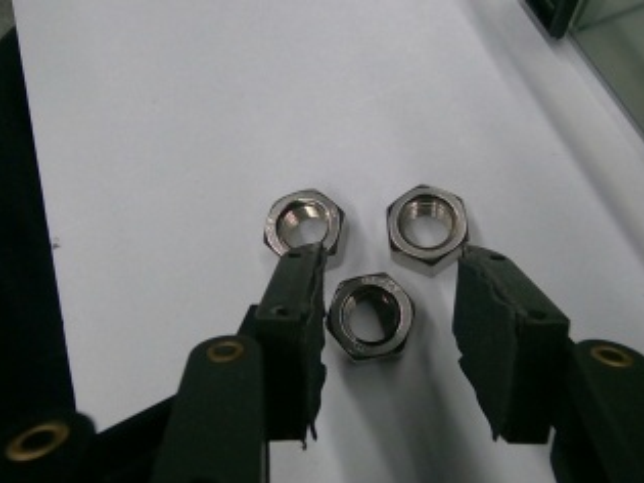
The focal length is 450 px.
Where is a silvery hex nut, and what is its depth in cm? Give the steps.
Pixel: (375, 289)
Opposite edges: (363, 277), (378, 356)
Apparent span = √((378 - 363)² + (356 - 277)²) = 80 px
True span ≈ 2.0 cm
Depth = focal length × true span / apparent span = 450 × 2.0 / 80 = 11.2 cm
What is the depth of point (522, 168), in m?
0.13
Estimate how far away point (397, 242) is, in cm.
11.5
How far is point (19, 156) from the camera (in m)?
0.24
